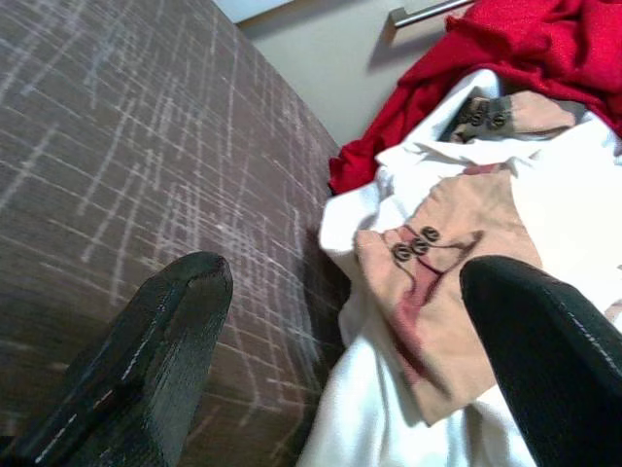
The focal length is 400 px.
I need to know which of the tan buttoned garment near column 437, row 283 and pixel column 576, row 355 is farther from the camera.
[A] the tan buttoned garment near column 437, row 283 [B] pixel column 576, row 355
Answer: A
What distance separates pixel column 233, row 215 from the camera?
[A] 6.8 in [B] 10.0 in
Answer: B
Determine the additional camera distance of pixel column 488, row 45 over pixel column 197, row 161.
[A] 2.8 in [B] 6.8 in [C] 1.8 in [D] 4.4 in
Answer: C
